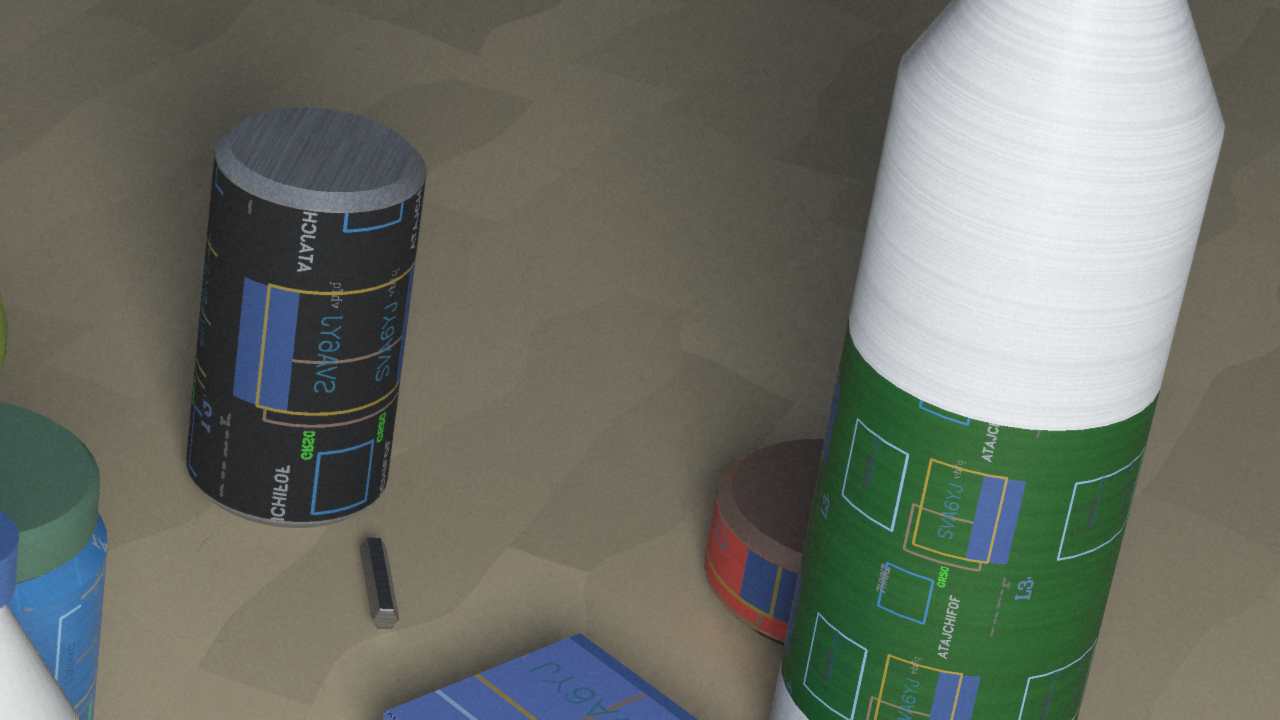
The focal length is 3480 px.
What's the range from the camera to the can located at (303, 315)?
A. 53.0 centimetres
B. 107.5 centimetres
B. 107.5 centimetres

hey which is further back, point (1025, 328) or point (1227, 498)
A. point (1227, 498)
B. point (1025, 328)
A. point (1227, 498)

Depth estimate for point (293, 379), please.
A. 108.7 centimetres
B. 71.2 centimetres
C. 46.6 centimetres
A. 108.7 centimetres

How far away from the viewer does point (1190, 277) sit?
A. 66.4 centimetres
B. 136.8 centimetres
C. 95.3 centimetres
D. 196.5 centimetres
B. 136.8 centimetres

